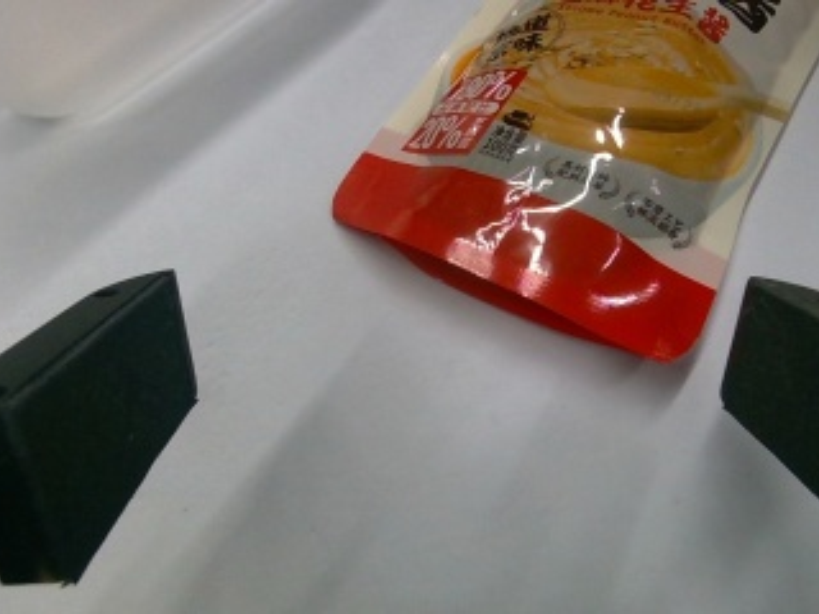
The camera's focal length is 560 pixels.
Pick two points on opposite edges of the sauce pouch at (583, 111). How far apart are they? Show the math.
True span ≈ 9.1 cm
Edges: (449, 50), (752, 188)
Span in pixels = √((752 - 449)² + (188 - 50)²) = 333 px
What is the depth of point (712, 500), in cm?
10.6
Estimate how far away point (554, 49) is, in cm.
13.7
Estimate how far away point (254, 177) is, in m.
0.155
